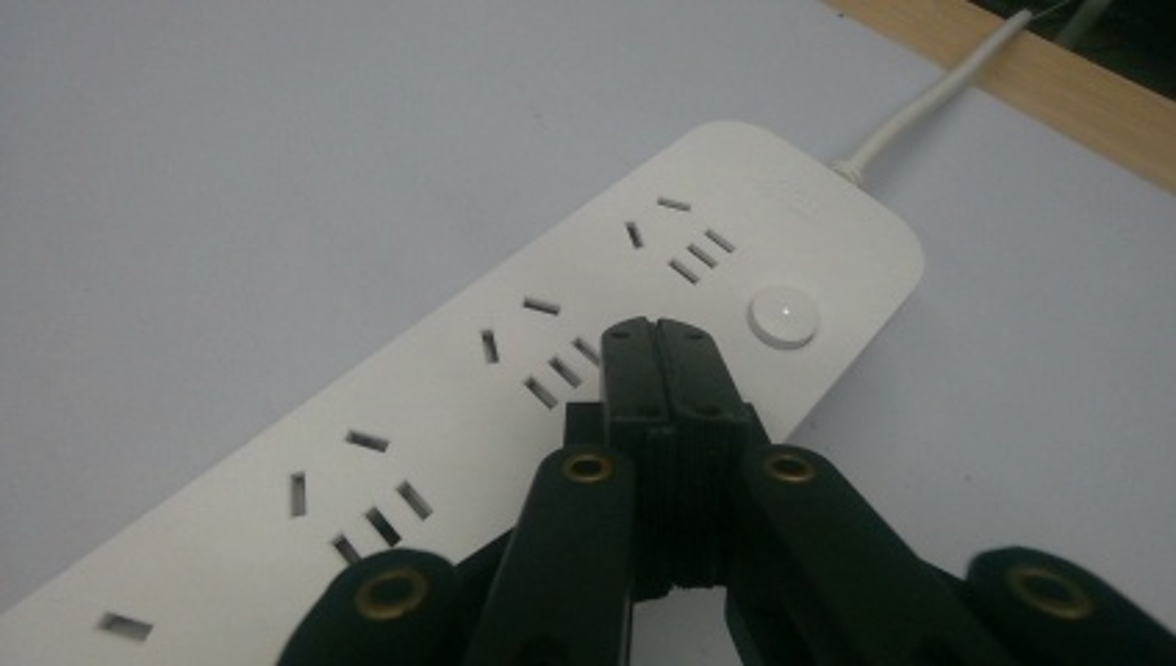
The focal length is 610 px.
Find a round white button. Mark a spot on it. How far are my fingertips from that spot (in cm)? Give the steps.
Where the fingertips would meet: pixel (634, 367), depth ≈ 11.2 cm
Round white button: pixel (783, 314), depth ≈ 12.6 cm
Forward = object depth - fingertip depth = 12.6 - 11.2 = 1.4 cm
Right of the fingertips ≈ 3.2 cm
Down from the fingertips ≈ -1.0 cm
Total distance = √(forward² + right² + down²) = √(1.4² + 3.2² + (-1.0)²) = 3.6 cm
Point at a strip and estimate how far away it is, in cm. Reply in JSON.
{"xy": [459, 417], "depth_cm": 11.0}
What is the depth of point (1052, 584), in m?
0.055
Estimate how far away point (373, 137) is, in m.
0.192
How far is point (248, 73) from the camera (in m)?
0.204
